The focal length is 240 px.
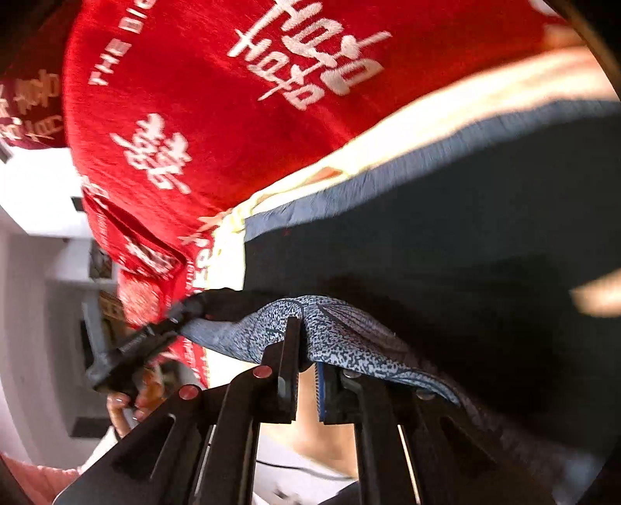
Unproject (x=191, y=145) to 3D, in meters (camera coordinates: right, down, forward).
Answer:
(-0.197, -0.211, 0.352)

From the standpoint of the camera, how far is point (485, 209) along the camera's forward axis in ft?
0.557

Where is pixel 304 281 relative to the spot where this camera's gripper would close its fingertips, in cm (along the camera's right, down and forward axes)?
(0.1, -1.2, 21.2)

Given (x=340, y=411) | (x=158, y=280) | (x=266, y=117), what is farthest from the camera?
(x=158, y=280)

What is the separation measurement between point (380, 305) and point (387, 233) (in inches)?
3.19

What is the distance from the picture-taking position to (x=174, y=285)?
1.071m

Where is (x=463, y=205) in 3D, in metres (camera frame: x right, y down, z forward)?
(0.156, -0.057, 0.188)

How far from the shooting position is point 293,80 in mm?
225

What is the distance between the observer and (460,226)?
0.190 m

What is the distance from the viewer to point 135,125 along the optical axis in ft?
0.989

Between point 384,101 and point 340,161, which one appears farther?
point 340,161

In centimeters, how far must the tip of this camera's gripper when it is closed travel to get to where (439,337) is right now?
14.8

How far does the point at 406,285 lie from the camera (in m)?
0.227

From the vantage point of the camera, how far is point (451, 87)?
183 millimetres

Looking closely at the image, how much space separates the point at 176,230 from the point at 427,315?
0.747m

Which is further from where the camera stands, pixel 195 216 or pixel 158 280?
pixel 158 280

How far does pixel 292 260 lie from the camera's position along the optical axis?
1.210ft

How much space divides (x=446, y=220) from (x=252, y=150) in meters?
0.311

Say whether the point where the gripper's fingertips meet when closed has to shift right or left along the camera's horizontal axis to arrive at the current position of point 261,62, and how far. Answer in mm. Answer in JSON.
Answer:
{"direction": "left", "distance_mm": 50}

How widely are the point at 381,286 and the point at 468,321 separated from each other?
0.341 feet

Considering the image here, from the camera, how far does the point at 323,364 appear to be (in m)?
0.085

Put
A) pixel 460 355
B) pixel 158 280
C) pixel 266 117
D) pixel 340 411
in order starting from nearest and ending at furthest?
pixel 340 411, pixel 460 355, pixel 266 117, pixel 158 280

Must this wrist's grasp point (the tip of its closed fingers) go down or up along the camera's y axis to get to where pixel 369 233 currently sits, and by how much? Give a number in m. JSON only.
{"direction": "up", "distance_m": 0.073}

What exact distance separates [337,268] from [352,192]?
0.348 feet

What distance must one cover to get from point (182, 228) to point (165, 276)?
0.727 m

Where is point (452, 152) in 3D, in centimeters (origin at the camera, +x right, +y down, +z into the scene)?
(16.1, -12.0, 19.7)

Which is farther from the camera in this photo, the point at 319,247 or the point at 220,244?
the point at 220,244
